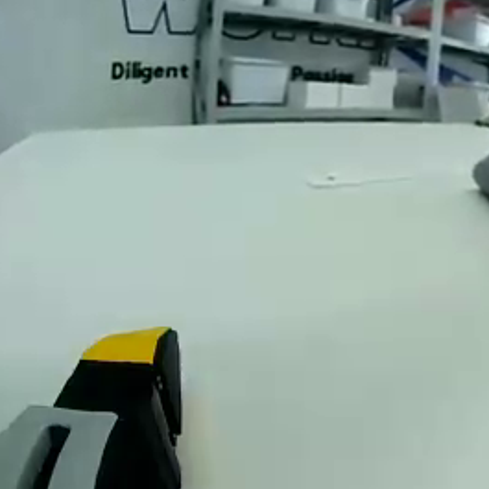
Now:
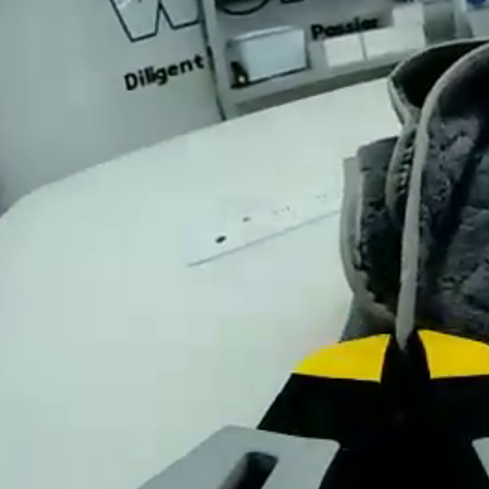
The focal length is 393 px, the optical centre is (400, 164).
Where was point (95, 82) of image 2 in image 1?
[84, 60]
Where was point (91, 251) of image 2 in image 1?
[187, 173]
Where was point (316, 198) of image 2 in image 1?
[387, 172]
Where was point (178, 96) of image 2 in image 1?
[155, 98]
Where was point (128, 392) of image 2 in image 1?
[320, 233]
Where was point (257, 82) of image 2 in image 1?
[237, 105]
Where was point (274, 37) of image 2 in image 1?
[262, 68]
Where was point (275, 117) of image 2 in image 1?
[297, 129]
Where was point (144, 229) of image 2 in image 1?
[238, 169]
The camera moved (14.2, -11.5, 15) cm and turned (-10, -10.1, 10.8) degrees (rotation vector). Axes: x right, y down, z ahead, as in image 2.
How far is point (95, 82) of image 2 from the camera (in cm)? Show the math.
Same point in image 1: (84, 60)
Lens distortion: too large to triangulate
Estimated depth ≈ 179.5 cm
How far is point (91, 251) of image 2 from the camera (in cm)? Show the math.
Same point in image 1: (187, 173)
Lens distortion: too large to triangulate
Estimated depth ≈ 30.4 cm
